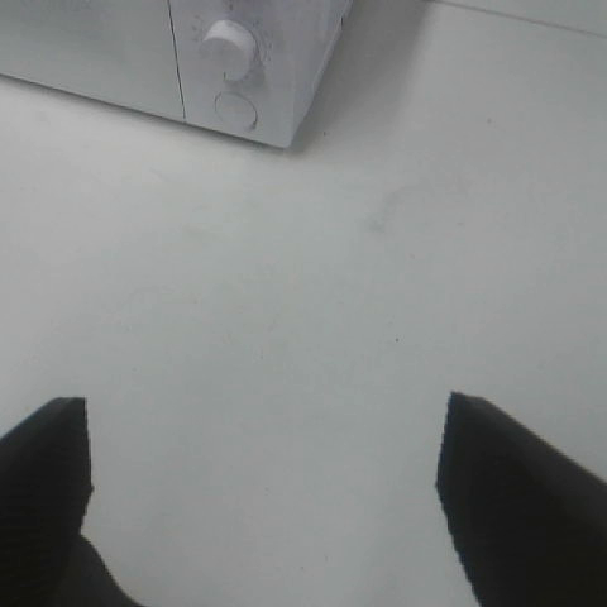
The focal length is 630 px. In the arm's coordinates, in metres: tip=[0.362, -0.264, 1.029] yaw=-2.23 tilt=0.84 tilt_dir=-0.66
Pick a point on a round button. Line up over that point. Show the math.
Round button: pixel (230, 44)
Going straight down, the gripper lands at: (249, 553)
Gap right in the picture: about -0.016 m
Gap up in the picture: about 0.306 m
Picture right, in the arm's axes = (cos(yaw), sin(yaw)) = (cos(-2.23), sin(-2.23)) = (-0.612, -0.790)
Picture up, in the arm's axes = (-sin(yaw), cos(yaw)) = (0.790, -0.612)
Move = gap right * picture right + gap up * picture up = -0.016 * (-0.612, -0.790) + 0.306 * (0.790, -0.612) = (0.252, -0.175) m
Goal = tip + move = (0.362, -0.264) + (0.252, -0.175) = (0.614, -0.439) m
Length of the move = sqrt(0.252^2 + (-0.175)^2) = 0.307 m
Lined up before moving (within 0.02 m)? 0.307 >= 0.02, so no
